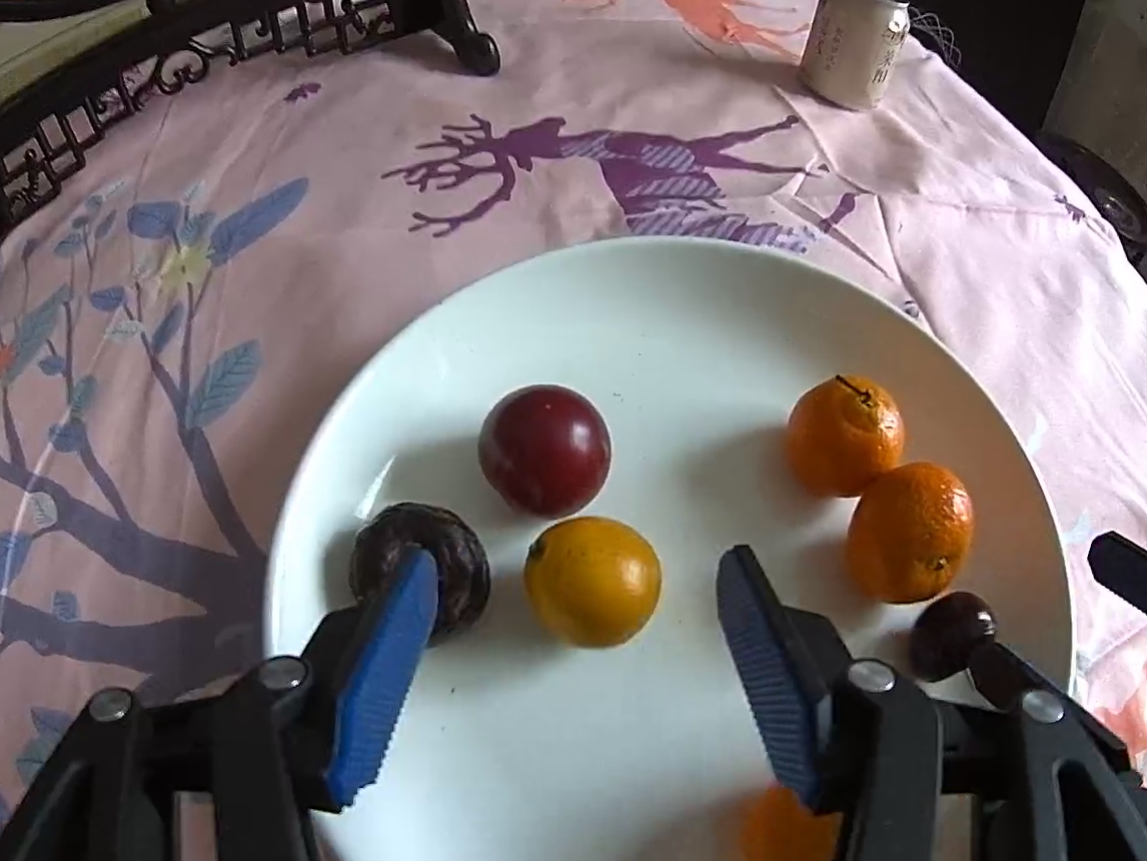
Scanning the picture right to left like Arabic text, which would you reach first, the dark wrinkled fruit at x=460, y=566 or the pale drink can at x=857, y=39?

The pale drink can

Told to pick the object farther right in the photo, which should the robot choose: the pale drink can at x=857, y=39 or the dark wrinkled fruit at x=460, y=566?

The pale drink can

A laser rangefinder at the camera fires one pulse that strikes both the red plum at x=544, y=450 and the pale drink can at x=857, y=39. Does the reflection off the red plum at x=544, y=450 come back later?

No

